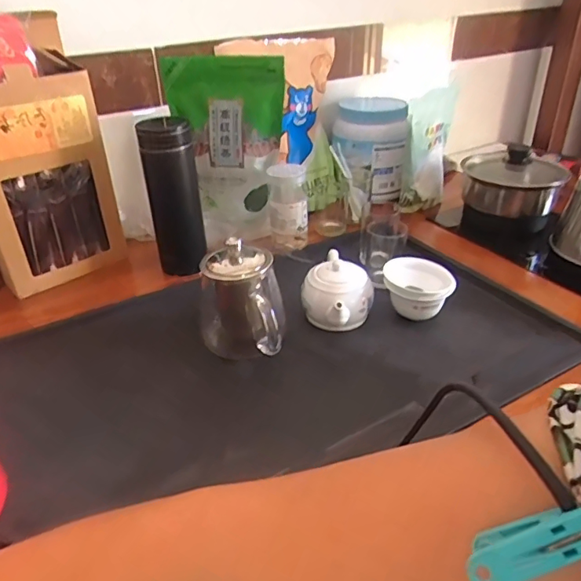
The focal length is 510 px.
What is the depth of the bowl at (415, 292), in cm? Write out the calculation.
Endpoints: (384, 283), (456, 283)
Physical size ≈ 8.2 cm
Size in the image = 456 - 384 = 72 px
Distance = focal length × physical size / size in the image = 510 × 8.2 / 72 = 58.1 cm
